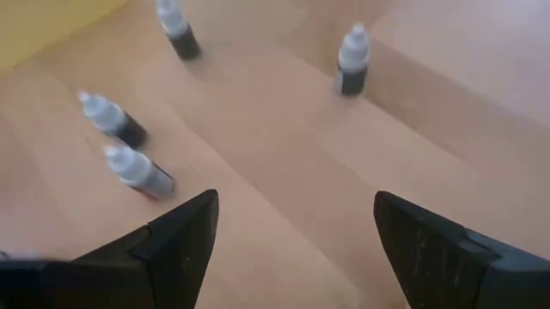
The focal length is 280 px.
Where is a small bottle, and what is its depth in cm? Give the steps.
Pixel: (113, 121)
Endpoints: (100, 130), (120, 107)
Apparent size = √((120 - 100)² + (130 - 107)²) = 30 px
Physical size ≈ 1.7 cm
Depth = focal length · physical size / apparent size = 280 · 1.7 / 30 = 15.9 cm
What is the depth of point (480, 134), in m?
0.161
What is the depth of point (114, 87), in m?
0.222
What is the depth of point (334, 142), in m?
0.172
